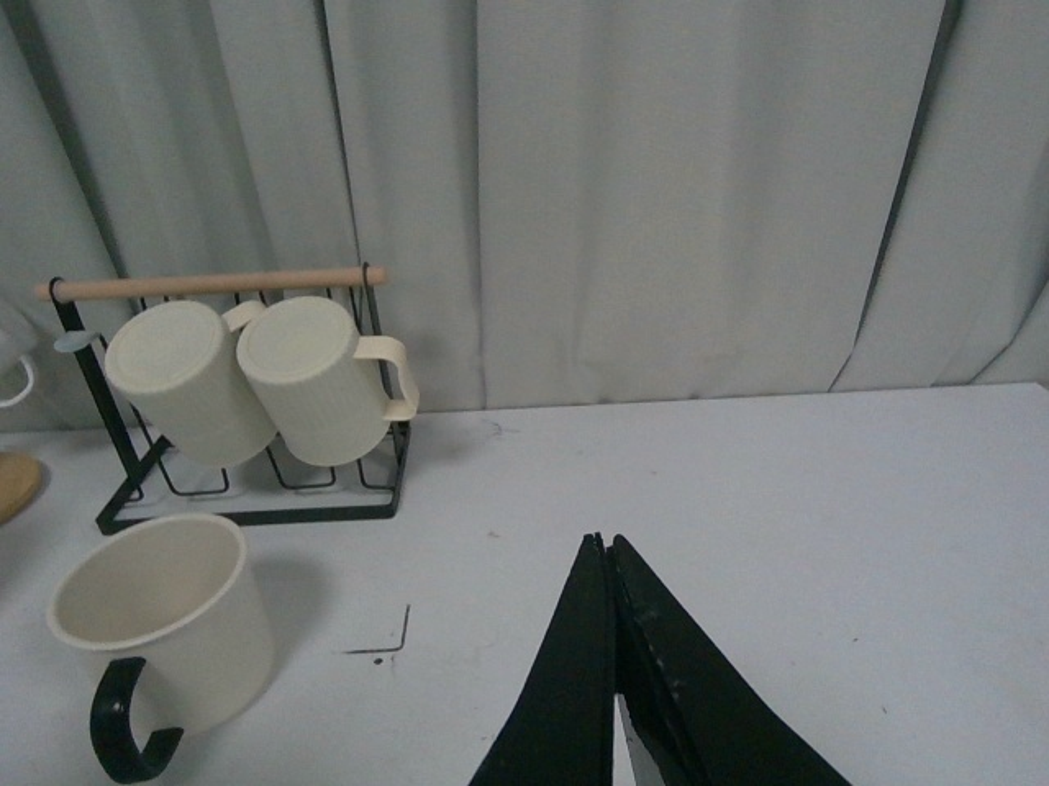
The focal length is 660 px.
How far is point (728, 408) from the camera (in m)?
0.625
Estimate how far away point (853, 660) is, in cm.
38.2
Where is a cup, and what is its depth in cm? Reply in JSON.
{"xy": [161, 605], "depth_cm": 38.7}
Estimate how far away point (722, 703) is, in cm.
6.5
